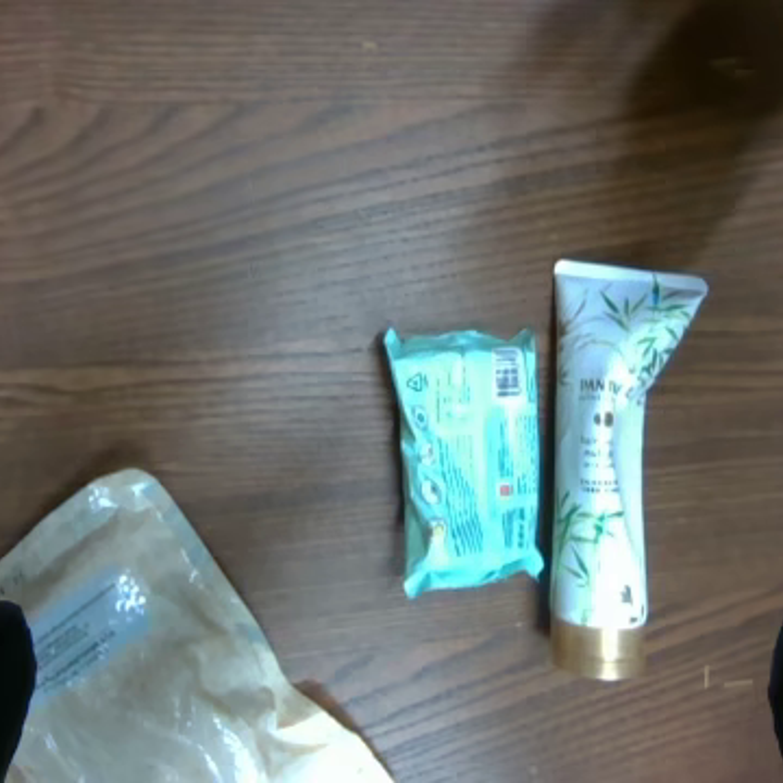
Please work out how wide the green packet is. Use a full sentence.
A grasp on the green packet requires a jaw opening of about 6.9 centimeters.
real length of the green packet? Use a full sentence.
The estimate for the length of the green packet is 12.4 centimeters.
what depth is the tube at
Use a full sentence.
As far as I can tell, the tube is 35.9 centimeters from the camera.
